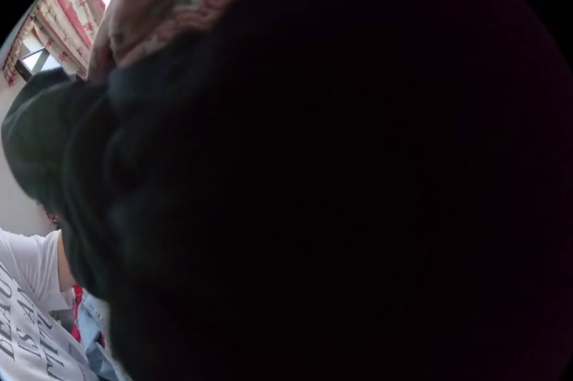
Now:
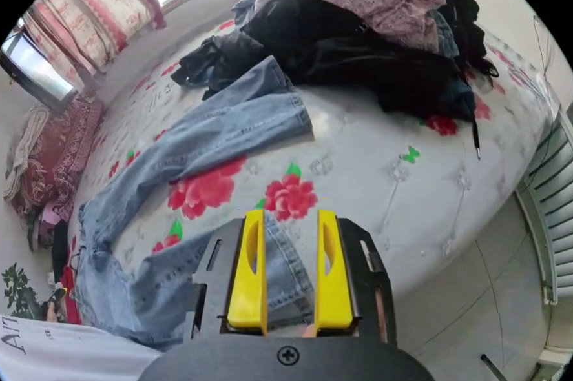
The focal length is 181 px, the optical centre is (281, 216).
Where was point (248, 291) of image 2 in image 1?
moved
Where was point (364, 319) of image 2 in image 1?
on the gripper
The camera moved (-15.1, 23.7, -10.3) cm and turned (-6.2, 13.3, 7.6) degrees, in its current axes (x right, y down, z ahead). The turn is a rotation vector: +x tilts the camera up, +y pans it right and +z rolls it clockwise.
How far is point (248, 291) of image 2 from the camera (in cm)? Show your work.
Same point in image 1: it moved, so can't triangulate
Depth by eye ≈ 7.0 cm
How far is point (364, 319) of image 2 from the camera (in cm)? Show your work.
Same point in image 1: it moves with the camera, so can't triangulate
Depth by eye ≈ 5.8 cm
